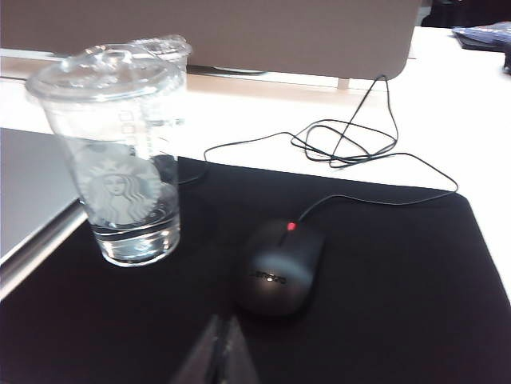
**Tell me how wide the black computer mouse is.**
I'd say 6 centimetres.

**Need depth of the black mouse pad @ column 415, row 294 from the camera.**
Close to 27 centimetres.

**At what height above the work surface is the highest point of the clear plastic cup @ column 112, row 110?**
Its top is 15 centimetres up.

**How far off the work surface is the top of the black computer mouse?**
Its top is 3 centimetres up.

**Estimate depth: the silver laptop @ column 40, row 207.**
Roughly 33 centimetres.

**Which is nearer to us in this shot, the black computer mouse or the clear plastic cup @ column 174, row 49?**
The black computer mouse.

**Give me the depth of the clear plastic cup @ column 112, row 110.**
Depth: 21 centimetres.

